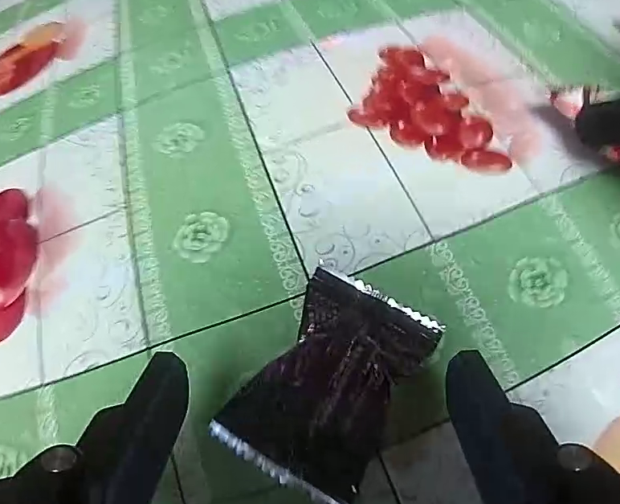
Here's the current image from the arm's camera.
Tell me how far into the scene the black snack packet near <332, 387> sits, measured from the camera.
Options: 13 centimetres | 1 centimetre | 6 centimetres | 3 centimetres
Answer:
13 centimetres
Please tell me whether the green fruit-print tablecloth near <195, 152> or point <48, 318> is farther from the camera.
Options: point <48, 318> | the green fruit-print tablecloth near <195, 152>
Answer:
the green fruit-print tablecloth near <195, 152>
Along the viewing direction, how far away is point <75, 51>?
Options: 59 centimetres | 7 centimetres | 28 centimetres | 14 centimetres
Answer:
28 centimetres
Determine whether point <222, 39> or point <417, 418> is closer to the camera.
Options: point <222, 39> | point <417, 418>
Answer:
point <417, 418>
